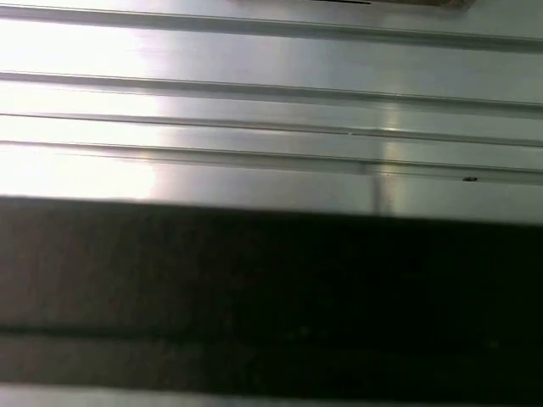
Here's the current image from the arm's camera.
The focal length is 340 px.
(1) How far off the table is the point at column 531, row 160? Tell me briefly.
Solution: Relative to the table, the height of the point at column 531, row 160 is 0 mm.
